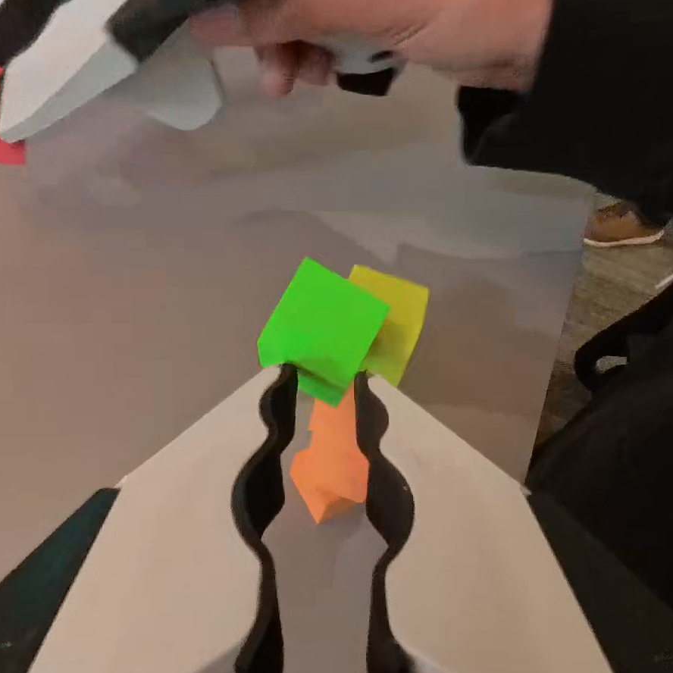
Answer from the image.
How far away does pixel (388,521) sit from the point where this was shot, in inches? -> Approx. 4.0 in
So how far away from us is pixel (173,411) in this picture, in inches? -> Approx. 10.4 in
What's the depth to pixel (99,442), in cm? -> Approx. 25.1 cm
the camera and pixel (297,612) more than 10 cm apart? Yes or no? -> Yes
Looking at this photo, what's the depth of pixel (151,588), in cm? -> Approx. 7.4 cm
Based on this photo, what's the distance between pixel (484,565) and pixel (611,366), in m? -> Approx. 1.024 m
